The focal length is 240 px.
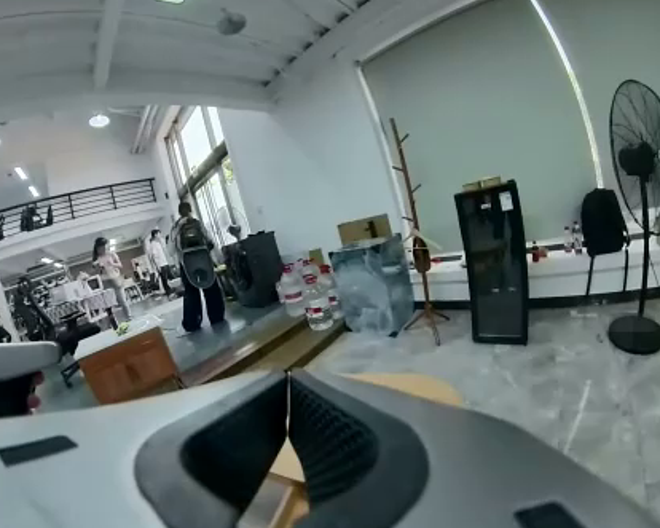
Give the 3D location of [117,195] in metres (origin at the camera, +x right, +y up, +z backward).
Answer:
(-5.857, 1.880, -4.938)

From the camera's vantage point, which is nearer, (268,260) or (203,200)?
(268,260)

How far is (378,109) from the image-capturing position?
220.6 cm

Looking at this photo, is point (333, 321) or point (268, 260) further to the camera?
point (268, 260)

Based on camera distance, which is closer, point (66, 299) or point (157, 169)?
point (66, 299)

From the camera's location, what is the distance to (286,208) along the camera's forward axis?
315.5 centimetres

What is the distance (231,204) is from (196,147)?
193.9cm

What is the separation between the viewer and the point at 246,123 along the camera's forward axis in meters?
3.056

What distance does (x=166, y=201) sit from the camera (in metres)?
5.570

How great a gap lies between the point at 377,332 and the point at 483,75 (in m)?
2.426

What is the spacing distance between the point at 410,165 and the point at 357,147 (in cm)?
55.3

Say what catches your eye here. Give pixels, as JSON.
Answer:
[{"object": "table", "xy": [412, 388]}]

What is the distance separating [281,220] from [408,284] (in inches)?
74.95

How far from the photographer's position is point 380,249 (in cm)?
194.4

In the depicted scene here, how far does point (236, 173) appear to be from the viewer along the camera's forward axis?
11.600 feet

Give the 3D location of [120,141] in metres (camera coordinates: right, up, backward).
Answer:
(-5.999, 3.593, -4.861)

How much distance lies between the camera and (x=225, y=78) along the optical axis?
2074mm

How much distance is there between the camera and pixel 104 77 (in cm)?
103.8
